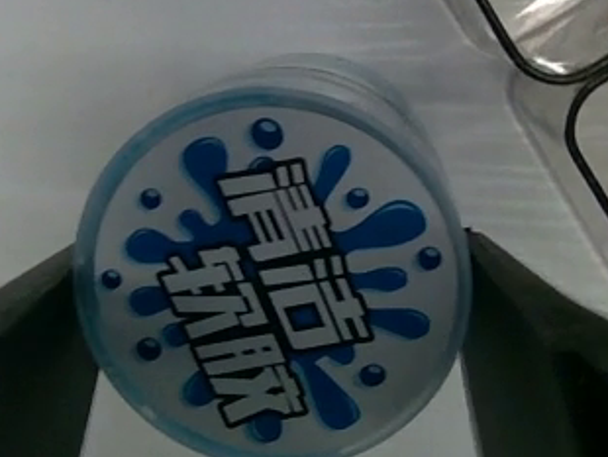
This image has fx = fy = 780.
(1) Of the spot at [89, 401] and the spot at [422, 428], which is a longer way from the camera?
Options: the spot at [422, 428] | the spot at [89, 401]
Solution: the spot at [422, 428]
(2) Camera-to-spot at [136, 381] range?
Options: 27.4 centimeters | 59.1 centimeters | 5.9 centimeters | 12.7 centimeters
Solution: 12.7 centimeters
(3) How far from the spot at [136, 381] is the spot at [189, 293]?
Options: 3.0 centimeters | 1.8 centimeters | 5.0 centimeters
Solution: 1.8 centimeters
(4) Compare the depth of the spot at [369, 42] and the spot at [230, 183]; which is closer to the camera?
Options: the spot at [369, 42] | the spot at [230, 183]
Solution: the spot at [230, 183]
(5) Find the distance between the spot at [189, 293] and the camera.
Options: 12.2 centimeters | 6.8 centimeters
Solution: 12.2 centimeters
(6) Estimate the distance that separates the spot at [230, 183] and the spot at [248, 28].
Options: 4.1 centimeters | 7.9 centimeters | 15.2 centimeters | 2.2 centimeters
Solution: 7.9 centimeters
(7) i need the depth for the spot at [248, 28]
Options: 4.6 centimeters | 11.5 centimeters | 18.2 centimeters | 7.3 centimeters
Solution: 18.2 centimeters
